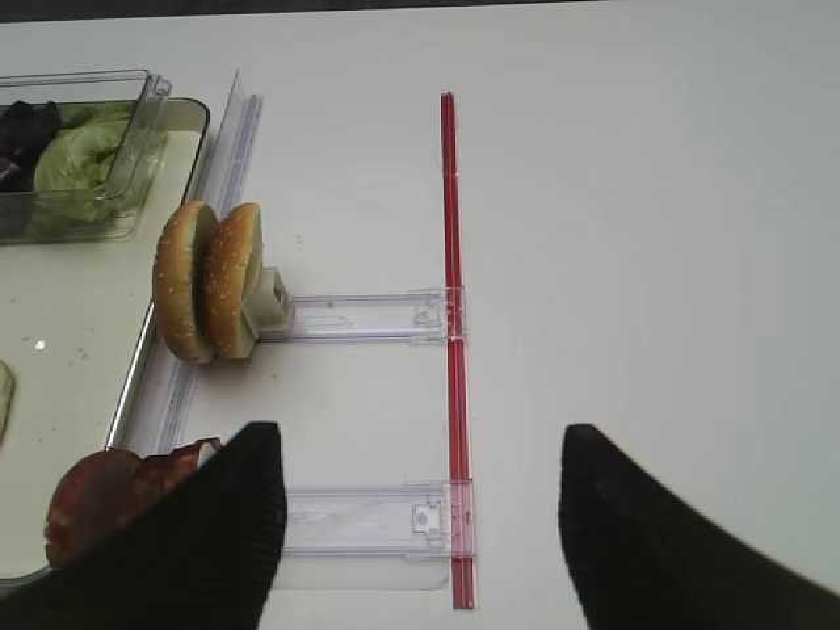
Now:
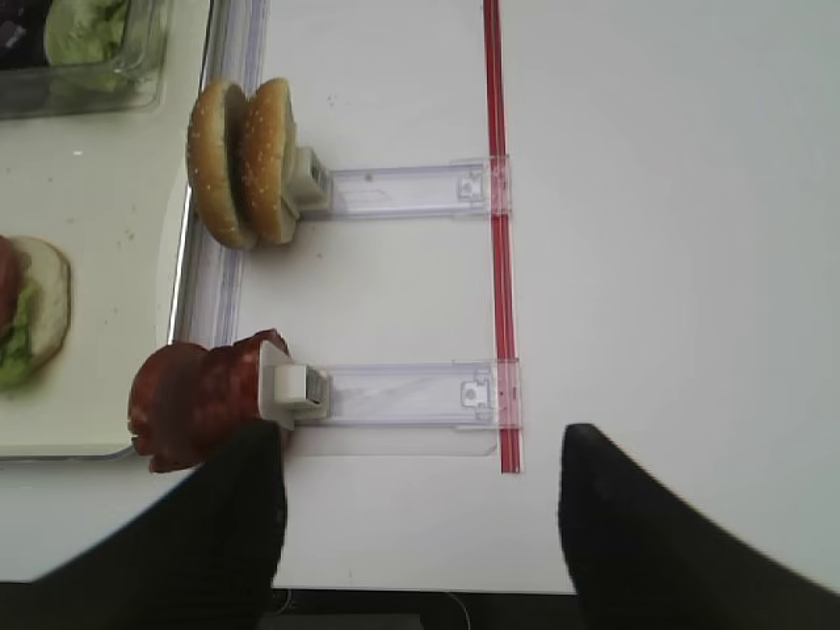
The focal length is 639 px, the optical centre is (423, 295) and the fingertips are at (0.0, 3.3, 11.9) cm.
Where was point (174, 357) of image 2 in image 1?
[107, 462]
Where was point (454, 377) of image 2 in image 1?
[405, 500]
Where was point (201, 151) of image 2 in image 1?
[168, 257]
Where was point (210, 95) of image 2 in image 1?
[185, 209]
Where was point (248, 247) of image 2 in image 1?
[203, 360]
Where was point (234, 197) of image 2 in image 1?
[194, 304]
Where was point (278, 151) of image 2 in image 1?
[243, 260]
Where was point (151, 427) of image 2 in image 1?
[70, 530]
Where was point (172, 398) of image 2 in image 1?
[98, 501]
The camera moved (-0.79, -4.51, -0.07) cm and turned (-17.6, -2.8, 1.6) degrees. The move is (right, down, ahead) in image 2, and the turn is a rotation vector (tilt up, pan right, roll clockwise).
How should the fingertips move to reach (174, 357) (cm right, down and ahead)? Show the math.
Match in image 1: (107, 462)
Lens distortion: small
With the camera's turn undone = (107, 462) rotated by (17.6, 2.8, -1.6) degrees = (156, 268)
Parallax in y = 268 - 357 = -89 px
Pixels from centre = 268 - 295 = -27 px
Depth = (focal length · move down - pixels from centre · move ahead) / parallax = (639 · (-4.51) - (-27) · (-0.07)) / (-89) = (-2881.89 - 1.89) / (-89) = -2883.78 / (-89) = 32.4 cm
Right of the camera = (x - centre x) · depth / focal length = (174 - 423) · 32.4 / 639 = -12.6 cm
Down from the camera = (y - centre y) · depth / focal length = (357 - 295) · 32.4 / 639 = 3.1 cm
Offset = (right, down, depth) - fingertips = (-12.6, 3.1, 32.4) - (0.0, 3.3, 11.9) = (-12.6, -0.2, 20.5) cm
If I closed now, would that point be between the fingertips? no
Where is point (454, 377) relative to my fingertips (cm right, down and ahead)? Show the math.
Match in image 1: (405, 500)
Lens distortion: small
With the camera's turn undone = (405, 500) rotated by (17.6, 2.8, -1.6) degrees = (439, 297)
Parallax in y = 297 - 377 = -80 px
Pixels from centre = 297 - 295 = 2 px
Depth = (focal length · move down - pixels from centre · move ahead) / parallax = (639 · (-4.51) - 2 · (-0.07)) / (-80) = (-2881.89 - (-0.14)) / (-80) = -2881.75 / (-80) = 36.0 cm
Right of the camera = (x - centre x) · depth / focal length = (454 - 423) · 36.0 / 639 = 1.7 cm
Down from the camera = (y - centre y) · depth / focal length = (377 - 295) · 36.0 / 639 = 4.6 cm
Offset = (right, down, depth) - fingertips = (1.7, 4.6, 36.0) - (0.0, 3.3, 11.9) = (1.7, 1.3, 24.1) cm
If I closed now, would that point be between the fingertips? no
